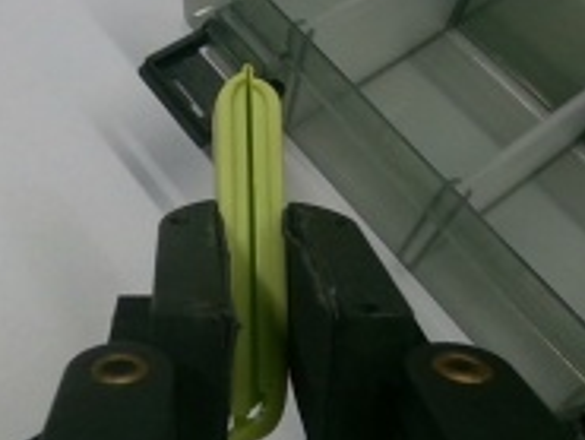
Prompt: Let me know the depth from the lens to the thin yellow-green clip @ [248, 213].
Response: 88 millimeters

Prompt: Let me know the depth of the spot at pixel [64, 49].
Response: 192 millimeters

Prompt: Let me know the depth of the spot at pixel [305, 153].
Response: 184 millimeters

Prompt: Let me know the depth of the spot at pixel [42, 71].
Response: 188 millimeters

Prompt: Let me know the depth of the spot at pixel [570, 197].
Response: 190 millimeters

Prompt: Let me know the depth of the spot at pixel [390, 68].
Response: 202 millimeters

